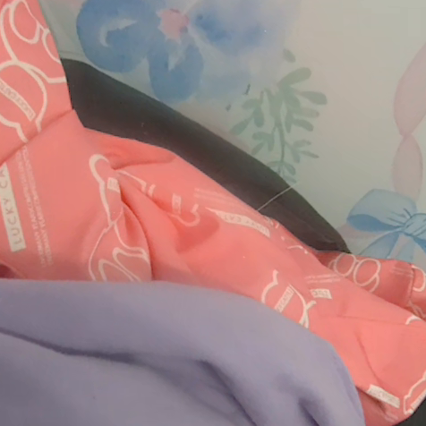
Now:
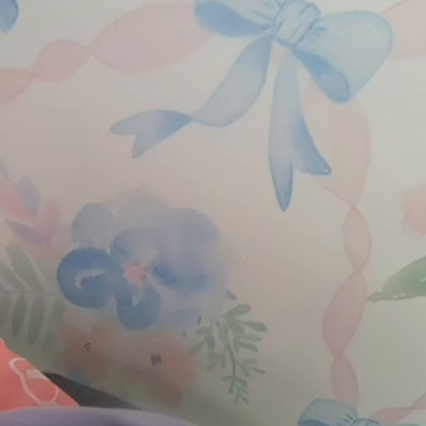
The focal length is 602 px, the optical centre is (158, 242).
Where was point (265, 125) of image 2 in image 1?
out of view
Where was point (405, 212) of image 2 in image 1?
out of view
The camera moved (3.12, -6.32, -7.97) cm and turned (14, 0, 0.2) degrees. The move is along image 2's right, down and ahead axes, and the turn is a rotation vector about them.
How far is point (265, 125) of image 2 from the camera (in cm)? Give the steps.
In image 1: out of view, so can't triangulate
Depth ≈ 45.9 cm
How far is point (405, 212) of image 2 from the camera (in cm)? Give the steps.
In image 1: out of view, so can't triangulate
Depth ≈ 49.9 cm
